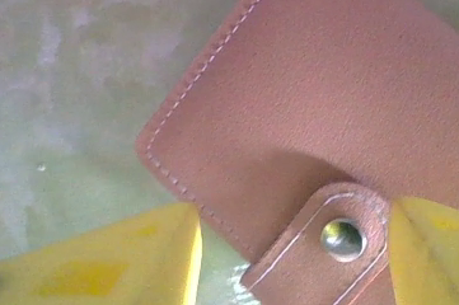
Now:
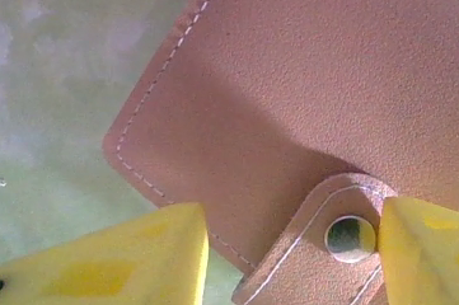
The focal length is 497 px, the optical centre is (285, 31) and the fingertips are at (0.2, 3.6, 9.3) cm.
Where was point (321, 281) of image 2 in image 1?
[317, 272]
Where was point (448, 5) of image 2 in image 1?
[443, 44]
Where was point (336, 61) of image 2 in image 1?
[344, 85]
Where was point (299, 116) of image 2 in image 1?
[309, 129]
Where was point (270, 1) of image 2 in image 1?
[291, 30]
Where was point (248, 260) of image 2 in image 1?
[254, 251]
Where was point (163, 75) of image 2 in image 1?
[193, 87]
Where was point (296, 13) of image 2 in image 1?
[314, 41]
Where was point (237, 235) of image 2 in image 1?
[246, 229]
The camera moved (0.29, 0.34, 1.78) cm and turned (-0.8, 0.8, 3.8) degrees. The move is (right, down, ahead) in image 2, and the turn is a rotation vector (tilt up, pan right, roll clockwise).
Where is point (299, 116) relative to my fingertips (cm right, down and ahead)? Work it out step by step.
In image 1: (309, 129)
Lens distortion: small
Without the rotation = (309, 129) rotated by (0.8, -0.8, -3.8) degrees = (308, 120)
Disparity in x = 308 - 299 = 9 px, too small to triangulate
Depth by eye: about 9.6 cm
Right of the camera = (x - centre x) * depth / focal length = (299 - 285) * 9.6 / 497 = 0.3 cm
Down from the camera = (y - centre y) * depth / focal length = (116 - 31) * 9.6 / 497 = 1.6 cm
From the fingertips = (right, down, depth) - fingertips = (0.3, 1.6, 9.6) - (0.2, 3.6, 9.3) = (0.1, -2.0, 0.3) cm
Between the fingers? maybe
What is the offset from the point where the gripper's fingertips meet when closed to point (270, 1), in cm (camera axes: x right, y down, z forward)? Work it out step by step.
In image 1: (291, 30)
Lens distortion: small, but there's too little parallax to triangulate reliably
Depth by eye: about 9.6 cm
Right of the camera = (x - centre x) * depth / focal length = (270 - 285) * 9.6 / 497 = -0.3 cm
Down from the camera = (y - centre y) * depth / focal length = (1 - 31) * 9.6 / 497 = -0.6 cm
From the fingertips = (right, down, depth) - fingertips = (-0.3, -0.6, 9.6) - (0.2, 3.6, 9.3) = (-0.5, -4.2, 0.3) cm
Between the fingers? no
